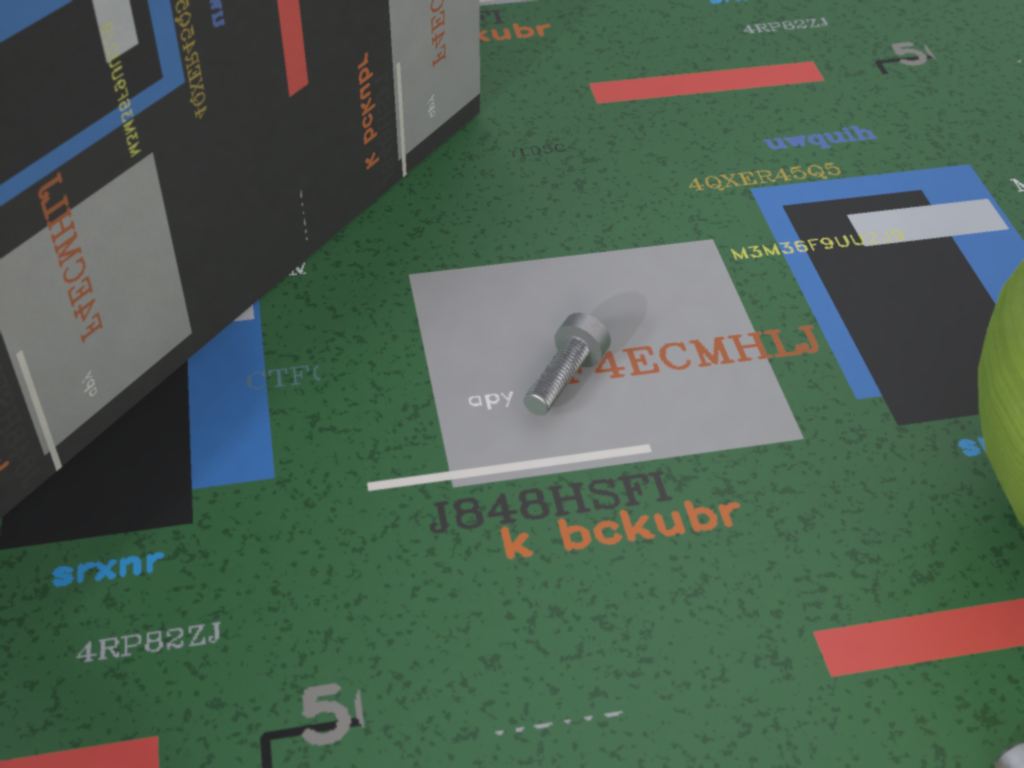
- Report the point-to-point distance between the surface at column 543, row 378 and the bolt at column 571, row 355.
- 0.3 inches
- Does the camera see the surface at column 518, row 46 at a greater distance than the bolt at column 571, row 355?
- yes
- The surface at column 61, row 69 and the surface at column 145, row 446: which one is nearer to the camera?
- the surface at column 61, row 69
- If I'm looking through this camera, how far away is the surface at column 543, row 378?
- 9.4 inches
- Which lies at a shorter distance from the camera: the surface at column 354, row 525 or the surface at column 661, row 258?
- the surface at column 354, row 525
